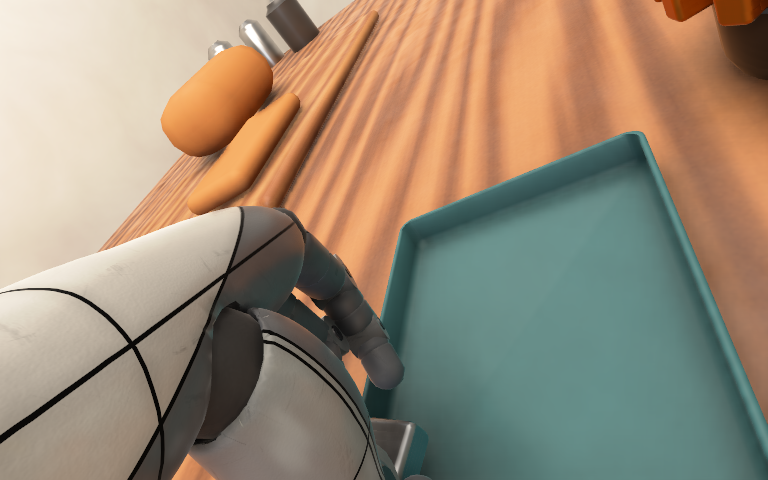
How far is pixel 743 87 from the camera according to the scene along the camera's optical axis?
229 mm

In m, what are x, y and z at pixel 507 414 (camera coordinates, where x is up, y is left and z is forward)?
(-0.068, -0.048, 0.182)

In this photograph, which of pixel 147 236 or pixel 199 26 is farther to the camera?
pixel 199 26

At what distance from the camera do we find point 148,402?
6.2 cm

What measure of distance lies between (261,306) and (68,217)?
52.06 inches

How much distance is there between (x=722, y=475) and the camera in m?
0.13

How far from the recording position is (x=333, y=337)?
0.579ft

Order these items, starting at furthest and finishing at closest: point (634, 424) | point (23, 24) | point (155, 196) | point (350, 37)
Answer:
point (23, 24)
point (155, 196)
point (350, 37)
point (634, 424)

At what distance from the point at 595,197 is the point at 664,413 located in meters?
0.12

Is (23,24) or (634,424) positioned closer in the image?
(634,424)

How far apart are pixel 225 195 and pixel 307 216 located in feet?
0.53

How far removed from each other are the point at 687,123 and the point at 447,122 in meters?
0.20

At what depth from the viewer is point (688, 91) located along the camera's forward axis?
25.1 cm

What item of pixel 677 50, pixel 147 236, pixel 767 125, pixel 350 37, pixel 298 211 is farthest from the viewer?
pixel 350 37

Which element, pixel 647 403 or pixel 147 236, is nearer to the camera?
pixel 147 236

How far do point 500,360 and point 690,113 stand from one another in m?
0.16

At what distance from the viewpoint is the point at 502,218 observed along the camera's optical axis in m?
0.27

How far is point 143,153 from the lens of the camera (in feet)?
4.62

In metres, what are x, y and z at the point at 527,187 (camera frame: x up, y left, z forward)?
(0.029, -0.079, 0.254)

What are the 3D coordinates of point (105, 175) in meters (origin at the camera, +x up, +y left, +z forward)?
(0.179, 0.774, 1.287)

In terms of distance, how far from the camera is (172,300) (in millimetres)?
74

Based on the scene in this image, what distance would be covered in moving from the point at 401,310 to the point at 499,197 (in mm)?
84

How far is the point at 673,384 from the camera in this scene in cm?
15.4
